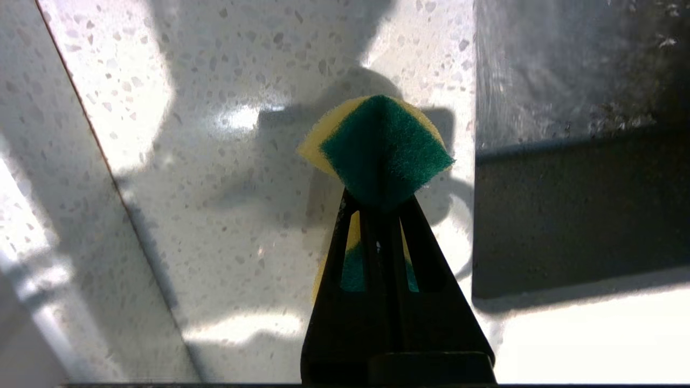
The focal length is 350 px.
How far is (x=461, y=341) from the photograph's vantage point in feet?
0.234

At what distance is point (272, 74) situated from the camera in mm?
135

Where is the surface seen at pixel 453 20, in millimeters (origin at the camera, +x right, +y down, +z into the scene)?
(42, -67, 131)

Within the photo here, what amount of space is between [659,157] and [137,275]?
0.446 meters

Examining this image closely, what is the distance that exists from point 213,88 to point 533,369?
0.237m

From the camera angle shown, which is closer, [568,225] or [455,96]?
[455,96]

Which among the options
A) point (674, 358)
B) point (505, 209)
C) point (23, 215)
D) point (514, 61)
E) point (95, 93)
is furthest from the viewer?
point (514, 61)

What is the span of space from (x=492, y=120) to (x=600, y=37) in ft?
0.429

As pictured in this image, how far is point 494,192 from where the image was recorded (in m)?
0.321

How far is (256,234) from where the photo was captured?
0.532 feet

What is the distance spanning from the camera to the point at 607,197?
0.947 ft

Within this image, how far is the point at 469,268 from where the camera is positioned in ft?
0.585

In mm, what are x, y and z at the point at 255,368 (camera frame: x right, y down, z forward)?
(-49, 95, 196)

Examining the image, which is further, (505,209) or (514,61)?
(514,61)

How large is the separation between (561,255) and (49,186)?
10.82 inches

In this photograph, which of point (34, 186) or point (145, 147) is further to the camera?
point (145, 147)

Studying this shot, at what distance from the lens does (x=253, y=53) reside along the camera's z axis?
0.131 m

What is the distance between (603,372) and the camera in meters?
0.220

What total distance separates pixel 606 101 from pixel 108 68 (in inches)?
17.48

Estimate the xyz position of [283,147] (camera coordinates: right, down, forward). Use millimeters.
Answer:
(-25, -21, 147)

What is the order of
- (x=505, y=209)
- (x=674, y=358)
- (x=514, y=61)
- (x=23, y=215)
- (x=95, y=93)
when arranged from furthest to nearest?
(x=514, y=61) → (x=505, y=209) → (x=674, y=358) → (x=95, y=93) → (x=23, y=215)

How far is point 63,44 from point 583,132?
44.4 centimetres

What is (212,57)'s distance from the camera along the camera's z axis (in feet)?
0.429
